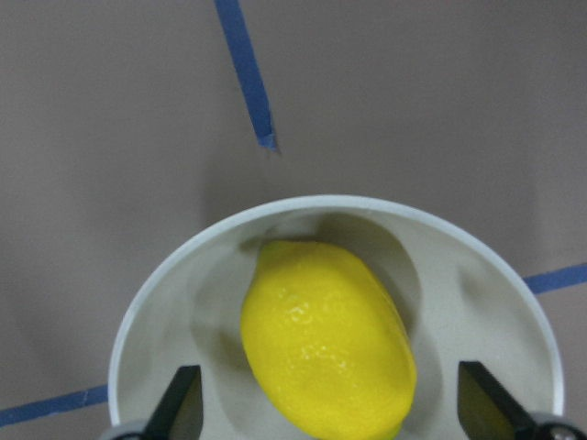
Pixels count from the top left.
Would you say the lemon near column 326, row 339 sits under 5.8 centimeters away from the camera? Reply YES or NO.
NO
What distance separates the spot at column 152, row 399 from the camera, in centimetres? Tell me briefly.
Approximately 16.2 centimeters.
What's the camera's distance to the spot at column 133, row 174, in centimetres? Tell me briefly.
Around 19.7 centimeters.
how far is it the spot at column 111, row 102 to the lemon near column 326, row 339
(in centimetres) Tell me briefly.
Somewhere around 13.9 centimeters.
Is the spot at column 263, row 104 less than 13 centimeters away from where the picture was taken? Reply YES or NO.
NO
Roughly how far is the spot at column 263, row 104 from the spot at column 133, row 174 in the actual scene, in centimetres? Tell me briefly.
~6.9 centimeters
